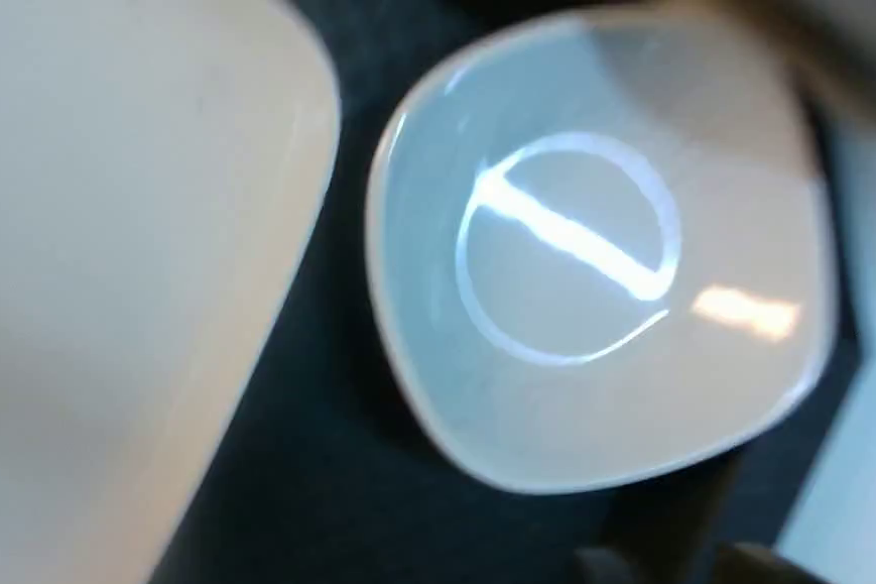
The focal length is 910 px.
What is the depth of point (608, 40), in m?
0.235
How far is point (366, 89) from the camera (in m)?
0.238
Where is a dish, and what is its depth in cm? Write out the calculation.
Location: (578, 263)
Opposite edges: (373, 306), (823, 188)
Size in pixels = √((823 − 373)² + (306 − 188)²) = 465 px
Actual size ≈ 12.7 cm
Depth = focal length × actual size / size in pixels = 910 × 12.7 / 465 = 24.9 cm
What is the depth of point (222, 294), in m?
0.242
